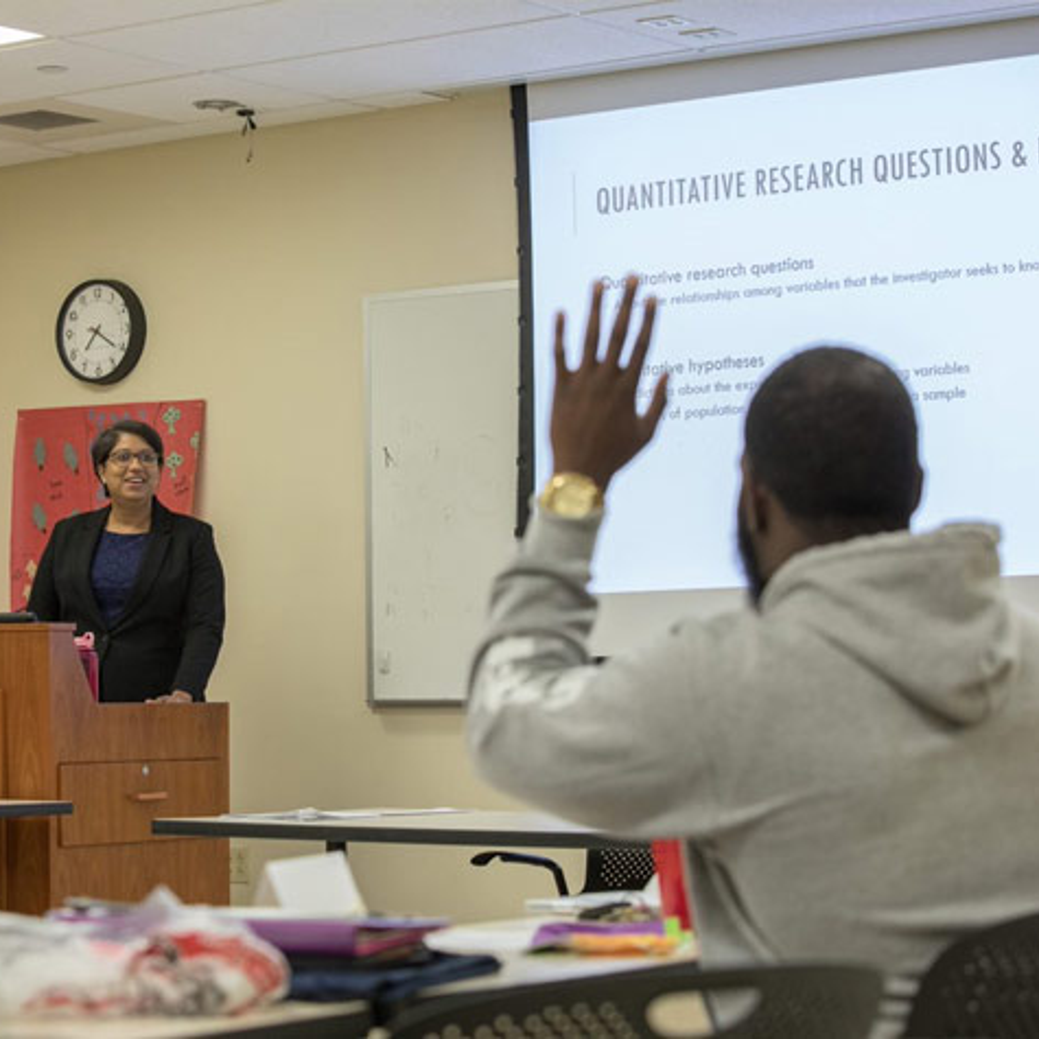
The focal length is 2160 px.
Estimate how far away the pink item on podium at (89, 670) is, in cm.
592.2
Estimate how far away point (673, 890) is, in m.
2.76
